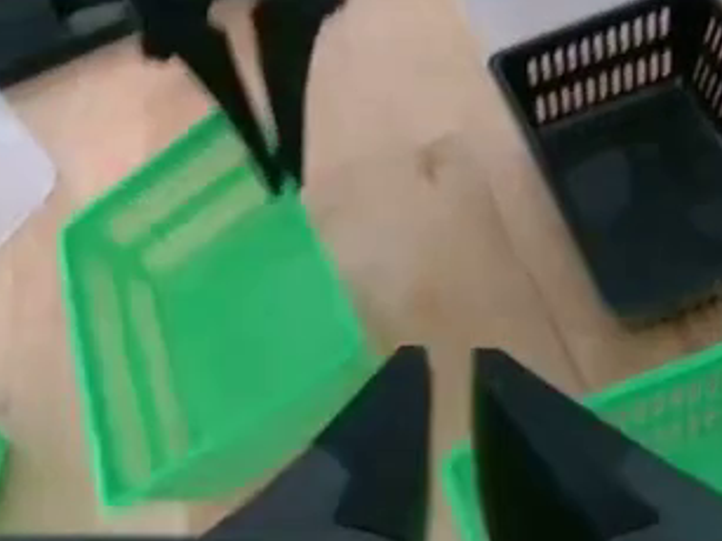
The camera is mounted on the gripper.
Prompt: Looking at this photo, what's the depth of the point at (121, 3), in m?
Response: 0.265 metres

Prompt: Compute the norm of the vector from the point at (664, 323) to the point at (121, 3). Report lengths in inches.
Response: 10.1 inches

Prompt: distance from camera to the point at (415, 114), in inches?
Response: 17.2 inches

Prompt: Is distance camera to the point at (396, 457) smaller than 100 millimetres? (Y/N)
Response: Y

